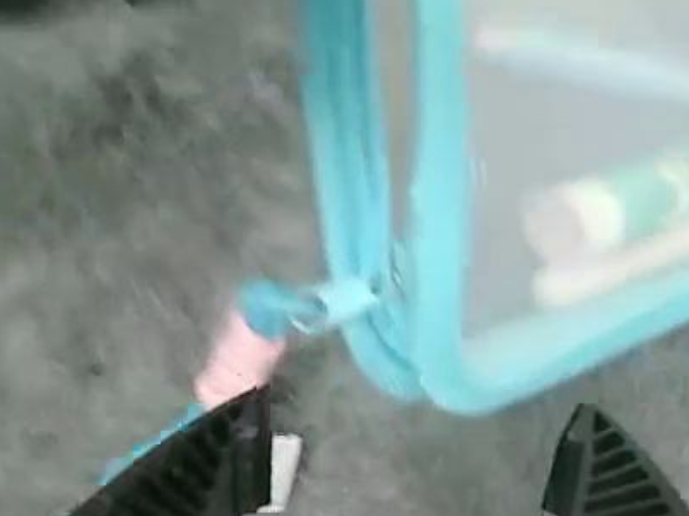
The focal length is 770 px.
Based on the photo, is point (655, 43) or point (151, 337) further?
point (655, 43)

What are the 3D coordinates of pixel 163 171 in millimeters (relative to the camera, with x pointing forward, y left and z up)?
(221, 52, 25)

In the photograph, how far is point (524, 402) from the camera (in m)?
0.245

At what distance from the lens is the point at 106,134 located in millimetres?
218

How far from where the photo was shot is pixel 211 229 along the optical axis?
22.3 cm

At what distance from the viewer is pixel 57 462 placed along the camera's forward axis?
21.4 centimetres

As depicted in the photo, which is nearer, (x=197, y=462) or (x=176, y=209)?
(x=197, y=462)

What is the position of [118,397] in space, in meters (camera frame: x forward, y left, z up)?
(0.218, 0.064, -0.040)

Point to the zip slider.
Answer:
[300,303]

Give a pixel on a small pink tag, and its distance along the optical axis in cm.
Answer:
(229, 369), 21.7 cm

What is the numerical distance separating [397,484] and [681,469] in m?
0.099

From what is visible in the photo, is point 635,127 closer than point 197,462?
No

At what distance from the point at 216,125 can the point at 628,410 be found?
160 millimetres

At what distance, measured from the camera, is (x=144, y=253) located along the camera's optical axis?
8.64 inches

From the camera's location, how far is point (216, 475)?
0.348ft

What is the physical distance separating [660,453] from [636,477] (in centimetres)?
16.1

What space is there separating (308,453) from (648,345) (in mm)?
118

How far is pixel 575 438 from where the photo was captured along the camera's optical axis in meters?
0.120

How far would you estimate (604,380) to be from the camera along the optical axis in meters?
0.252
